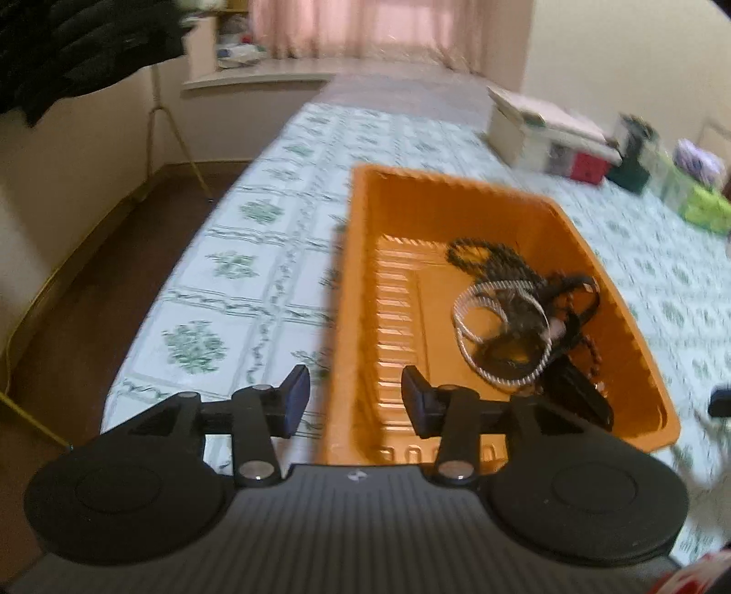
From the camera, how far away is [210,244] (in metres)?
0.292

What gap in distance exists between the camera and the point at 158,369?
0.196m

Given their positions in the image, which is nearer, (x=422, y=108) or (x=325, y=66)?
(x=422, y=108)

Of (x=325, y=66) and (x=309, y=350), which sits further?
(x=325, y=66)

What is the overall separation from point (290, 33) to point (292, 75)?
72.0 centimetres

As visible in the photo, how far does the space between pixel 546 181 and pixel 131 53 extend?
841mm

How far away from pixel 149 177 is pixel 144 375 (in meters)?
1.513

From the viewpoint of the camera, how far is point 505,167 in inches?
20.08

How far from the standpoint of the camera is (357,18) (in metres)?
1.519

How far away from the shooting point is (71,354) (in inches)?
29.92

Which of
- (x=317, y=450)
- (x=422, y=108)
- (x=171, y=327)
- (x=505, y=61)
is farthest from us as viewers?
(x=505, y=61)

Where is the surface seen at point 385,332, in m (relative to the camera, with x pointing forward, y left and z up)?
(0.241, -0.021, -0.031)

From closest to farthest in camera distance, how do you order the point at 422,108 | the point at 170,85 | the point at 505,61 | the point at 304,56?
the point at 422,108
the point at 170,85
the point at 505,61
the point at 304,56

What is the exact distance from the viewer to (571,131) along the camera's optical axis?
456 millimetres

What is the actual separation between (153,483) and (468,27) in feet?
7.230

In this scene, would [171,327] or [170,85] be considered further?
[170,85]

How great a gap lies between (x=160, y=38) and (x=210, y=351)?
0.764 metres

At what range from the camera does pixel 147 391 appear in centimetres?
18.4

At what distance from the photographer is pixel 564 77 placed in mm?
1039

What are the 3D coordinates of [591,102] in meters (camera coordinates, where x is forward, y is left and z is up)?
(1.078, -1.049, 0.831)

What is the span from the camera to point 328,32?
1.570 m

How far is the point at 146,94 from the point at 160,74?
0.341ft

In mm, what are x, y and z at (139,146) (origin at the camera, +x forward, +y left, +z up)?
(1167, 947, 620)
